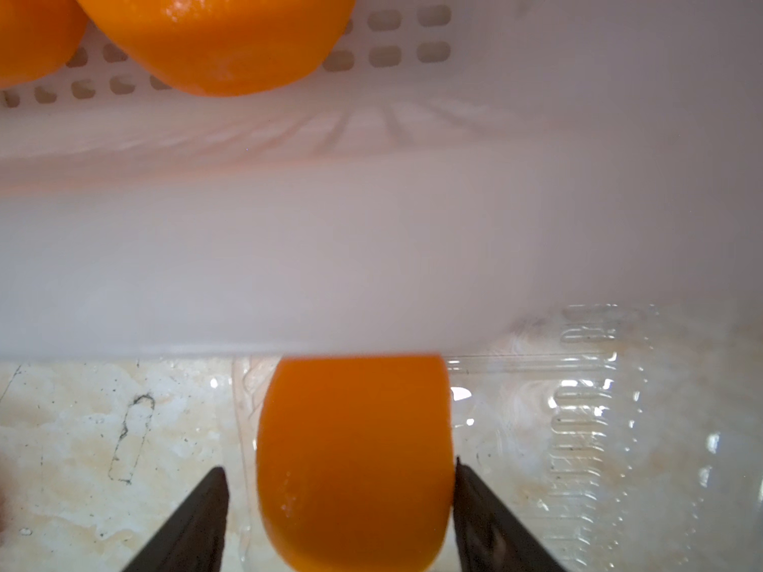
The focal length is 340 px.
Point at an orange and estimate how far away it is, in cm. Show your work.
Pixel: (354, 451)
Edge pixels: (257, 477), (454, 473)
Apparent size = sqrt((454 - 257)^2 + (477 - 473)^2) = 197 px
Real size ≈ 5.4 cm
Distance from the camera = focal length * real size / apparent size = 340 * 5.4 / 197 = 9.3 cm
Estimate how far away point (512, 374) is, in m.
0.148
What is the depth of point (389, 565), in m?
0.085
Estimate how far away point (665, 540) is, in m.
0.160
